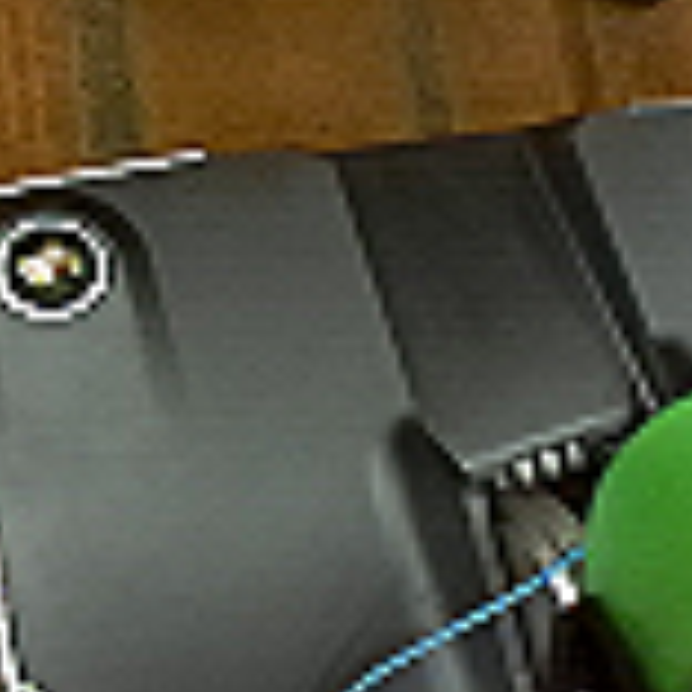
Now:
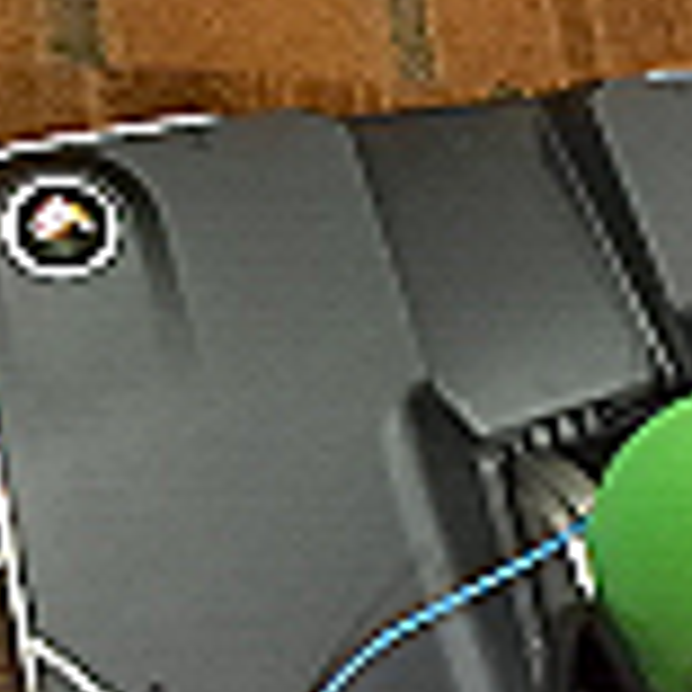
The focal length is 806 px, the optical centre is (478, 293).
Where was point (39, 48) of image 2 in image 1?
hidden
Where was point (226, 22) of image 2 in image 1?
hidden
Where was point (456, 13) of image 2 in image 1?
hidden
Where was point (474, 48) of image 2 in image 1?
hidden
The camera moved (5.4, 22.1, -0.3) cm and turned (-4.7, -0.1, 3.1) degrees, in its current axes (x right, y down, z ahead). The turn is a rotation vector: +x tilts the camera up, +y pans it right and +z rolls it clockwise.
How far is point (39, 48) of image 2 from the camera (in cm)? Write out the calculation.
Match in image 1: hidden, so can't triangulate
Depth ≈ 69.5 cm
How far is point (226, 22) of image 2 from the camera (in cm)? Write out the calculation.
Match in image 1: hidden, so can't triangulate
Depth ≈ 77.3 cm
